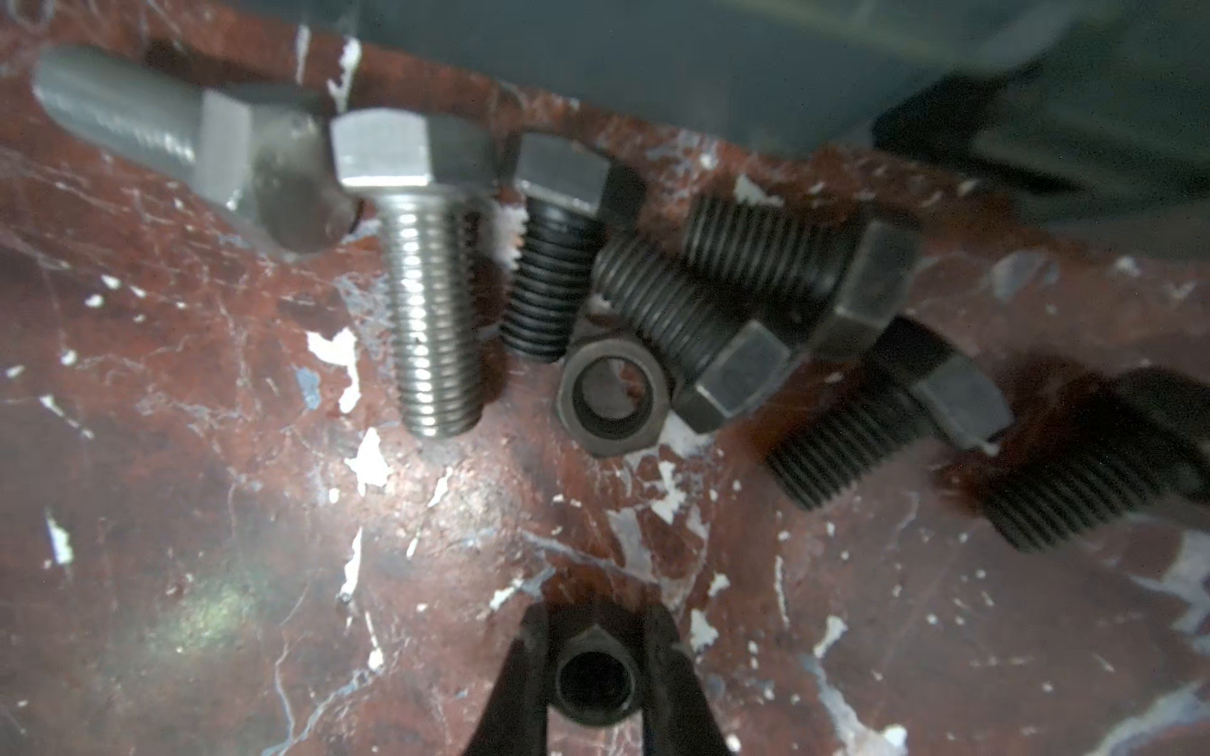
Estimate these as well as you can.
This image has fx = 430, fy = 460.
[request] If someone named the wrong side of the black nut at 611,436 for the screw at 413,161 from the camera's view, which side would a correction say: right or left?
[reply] Left.
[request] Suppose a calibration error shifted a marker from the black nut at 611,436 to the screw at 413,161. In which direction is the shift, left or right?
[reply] Left.
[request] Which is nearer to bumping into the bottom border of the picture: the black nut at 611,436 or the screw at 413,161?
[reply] The black nut.
